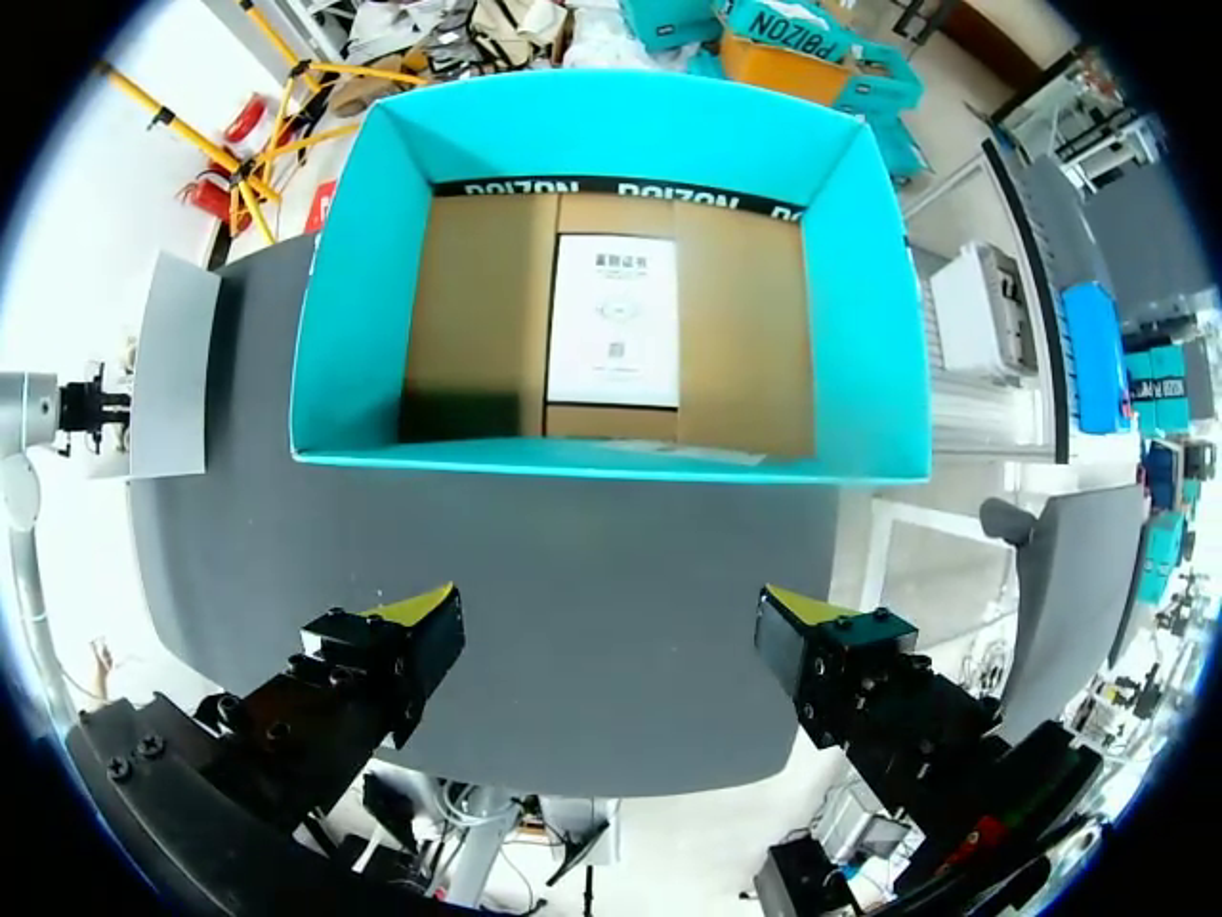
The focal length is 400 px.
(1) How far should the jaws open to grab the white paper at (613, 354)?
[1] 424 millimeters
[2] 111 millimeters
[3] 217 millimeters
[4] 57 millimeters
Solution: [2] 111 millimeters
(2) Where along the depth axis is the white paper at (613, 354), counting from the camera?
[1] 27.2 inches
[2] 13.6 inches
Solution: [2] 13.6 inches
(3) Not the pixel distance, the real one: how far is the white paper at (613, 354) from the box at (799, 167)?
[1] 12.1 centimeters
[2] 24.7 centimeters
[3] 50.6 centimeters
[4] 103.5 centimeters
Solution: [2] 24.7 centimeters
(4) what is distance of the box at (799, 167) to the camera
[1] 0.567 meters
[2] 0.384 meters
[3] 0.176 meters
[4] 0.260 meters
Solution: [4] 0.260 meters
